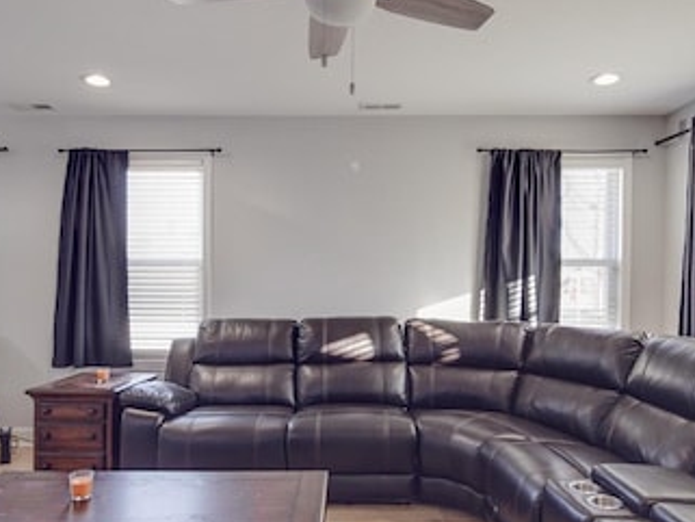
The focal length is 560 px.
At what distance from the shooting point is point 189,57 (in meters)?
3.32

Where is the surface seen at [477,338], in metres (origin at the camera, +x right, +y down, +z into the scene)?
(0.91, 0.56, 3.88)

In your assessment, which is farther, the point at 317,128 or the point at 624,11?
the point at 317,128

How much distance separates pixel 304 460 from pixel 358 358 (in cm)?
89

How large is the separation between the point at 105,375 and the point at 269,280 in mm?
1406

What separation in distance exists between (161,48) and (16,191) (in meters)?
2.24

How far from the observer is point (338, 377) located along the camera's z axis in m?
3.82

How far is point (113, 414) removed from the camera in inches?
135

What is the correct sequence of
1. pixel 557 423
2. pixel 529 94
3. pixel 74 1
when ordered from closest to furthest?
pixel 74 1
pixel 557 423
pixel 529 94

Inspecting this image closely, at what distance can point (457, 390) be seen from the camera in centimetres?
373

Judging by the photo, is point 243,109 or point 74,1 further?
point 243,109

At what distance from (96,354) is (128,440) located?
132 centimetres

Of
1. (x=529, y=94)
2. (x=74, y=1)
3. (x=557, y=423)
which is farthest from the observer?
(x=529, y=94)

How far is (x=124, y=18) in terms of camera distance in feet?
9.32

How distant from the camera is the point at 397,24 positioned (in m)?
2.89

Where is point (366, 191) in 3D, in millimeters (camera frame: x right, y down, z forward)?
(160, -538, 4489)

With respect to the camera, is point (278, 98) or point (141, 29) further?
point (278, 98)

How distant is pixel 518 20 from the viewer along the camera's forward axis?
2.81m

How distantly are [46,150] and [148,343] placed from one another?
1752 mm

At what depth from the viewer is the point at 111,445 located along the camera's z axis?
340 cm

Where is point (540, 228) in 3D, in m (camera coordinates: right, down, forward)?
(1.49, -0.24, 4.30)

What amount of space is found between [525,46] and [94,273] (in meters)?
3.48

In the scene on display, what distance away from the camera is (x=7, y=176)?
15.1ft
